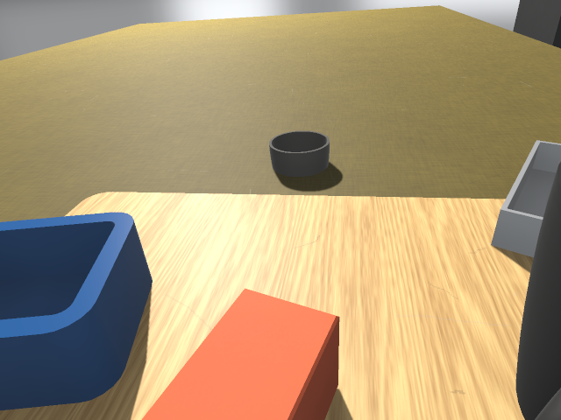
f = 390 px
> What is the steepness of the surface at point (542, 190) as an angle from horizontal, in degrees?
0 degrees
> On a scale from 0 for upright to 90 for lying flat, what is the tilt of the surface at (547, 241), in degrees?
3 degrees
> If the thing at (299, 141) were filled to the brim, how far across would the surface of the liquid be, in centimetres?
4.1 centimeters
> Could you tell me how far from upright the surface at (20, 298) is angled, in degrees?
90 degrees
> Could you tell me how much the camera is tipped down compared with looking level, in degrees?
31 degrees
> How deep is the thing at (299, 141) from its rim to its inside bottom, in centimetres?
1.4 centimeters
